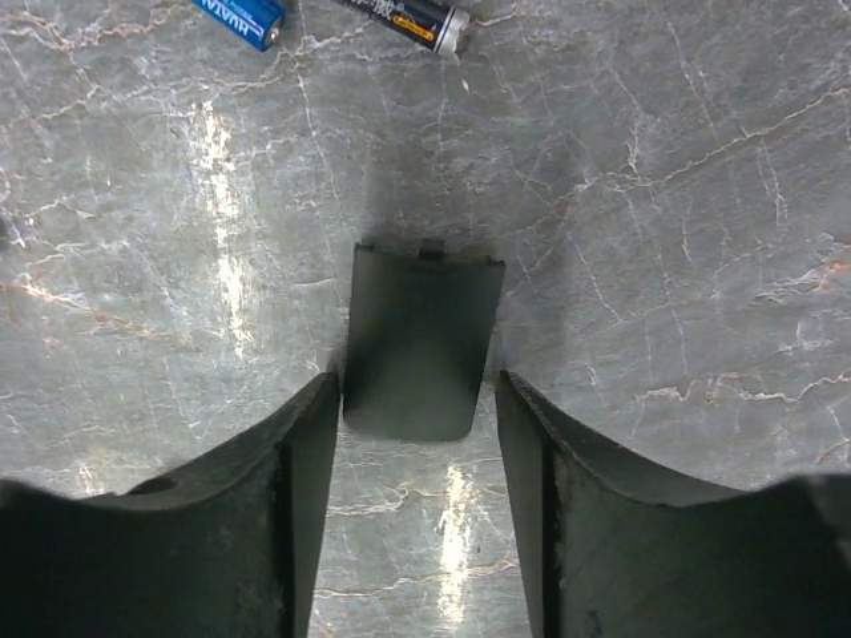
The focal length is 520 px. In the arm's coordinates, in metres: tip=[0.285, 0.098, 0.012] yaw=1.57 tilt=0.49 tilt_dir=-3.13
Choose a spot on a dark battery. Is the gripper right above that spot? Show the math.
Dark battery: pixel (435, 25)
Going straight down, the gripper lands at: (415, 383)
Error right in the image ≈ 0.005 m
Error up in the image ≈ 0.090 m
Image right, in the arm's axes = (cos(yaw), sin(yaw)) = (cos(1.57), sin(1.57)) = (0.001, 1.000)
Image up, in the arm's axes = (-sin(yaw), cos(yaw)) = (-1.000, 0.001)
Move = error right * image right + error up * image up = 0.005 * (0.001, 1.000) + 0.090 * (-1.000, 0.001) = (-0.090, 0.005) m
New position = tip + move = (0.285, 0.098) + (-0.090, 0.005) = (0.195, 0.103) m
Length of the move = sqrt((-0.090)^2 + 0.005^2) = 0.090 m
Lined up (within 0.02 m)? 0.090 >= 0.02, so no
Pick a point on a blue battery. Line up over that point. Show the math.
Blue battery: pixel (255, 20)
Going straight down, the gripper lands at: (415, 383)
Error right in the image ≈ -0.032 m
Error up in the image ≈ 0.091 m
Image right, in the arm's axes = (cos(yaw), sin(yaw)) = (cos(1.57), sin(1.57)) = (0.001, 1.000)
Image up, in the arm's axes = (-sin(yaw), cos(yaw)) = (-1.000, 0.001)
Move = error right * image right + error up * image up = -0.032 * (0.001, 1.000) + 0.091 * (-1.000, 0.001) = (-0.091, -0.032) m
New position = tip + move = (0.285, 0.098) + (-0.091, -0.032) = (0.194, 0.066) m
Length of the move = sqrt((-0.091)^2 + (-0.032)^2) = 0.096 m
Lined up to begin with (within 0.02 m)? 0.096 >= 0.02, so no
